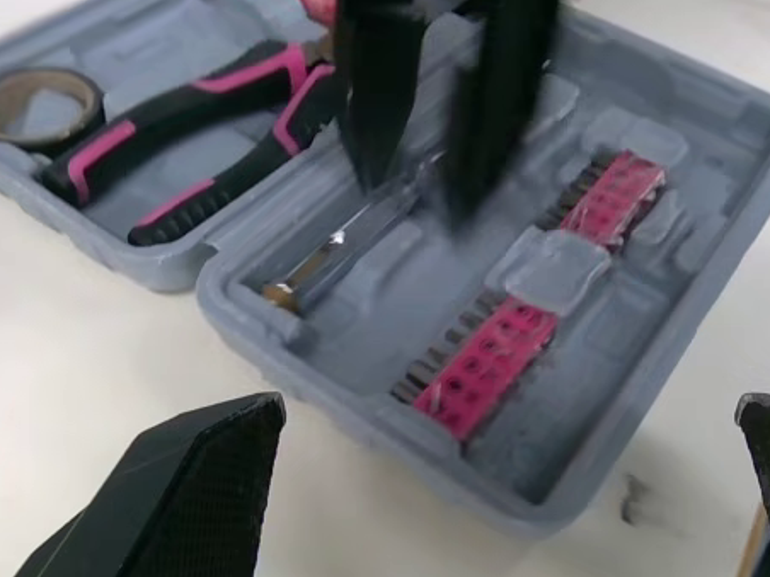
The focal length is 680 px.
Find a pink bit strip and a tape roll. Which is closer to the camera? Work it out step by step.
Pink bit strip: at (501, 342), depth ≈ 18.2 cm
Tape roll: at (28, 104), depth ≈ 22.7 cm
Comparison: 18.2 < 22.7
Closer to the camera: pink bit strip
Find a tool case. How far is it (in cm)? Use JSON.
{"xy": [683, 324], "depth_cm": 19.1}
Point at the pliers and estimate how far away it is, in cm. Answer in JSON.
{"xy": [198, 118], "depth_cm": 22.8}
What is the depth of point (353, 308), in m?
0.194
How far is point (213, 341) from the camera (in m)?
0.192
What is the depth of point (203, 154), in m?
0.224
